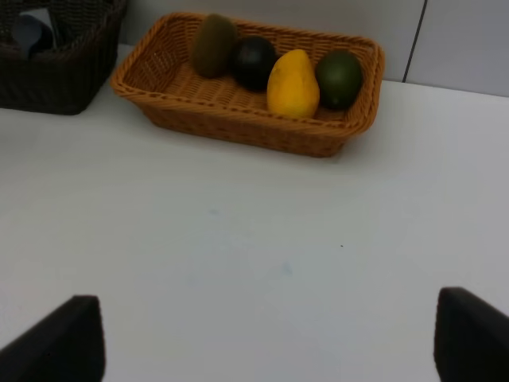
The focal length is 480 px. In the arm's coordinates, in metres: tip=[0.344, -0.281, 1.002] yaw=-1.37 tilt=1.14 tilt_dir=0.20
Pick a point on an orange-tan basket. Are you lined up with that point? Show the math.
Orange-tan basket: pixel (238, 127)
Where the gripper would land, going straight down: below the image
Offset right in the image ≈ -0.007 m
Offset up in the image ≈ 0.368 m
Image right, in the arm's axes = (cos(yaw), sin(yaw)) = (cos(-1.37), sin(-1.37)) = (0.199, -0.980)
Image up, in the arm's axes = (-sin(yaw), cos(yaw)) = (0.980, 0.199)
Move = offset right × image right + offset up × image up = -0.007 × (0.199, -0.980) + 0.368 × (0.980, 0.199) = (0.359, 0.080) m
Target = tip + move = (0.344, -0.281) + (0.359, 0.080) = (0.703, -0.201) m
Distance to move = √(0.359² + 0.080²) = 0.368 m
Lined up (within 0.02 m)? 0.368 ≥ 0.02, so no
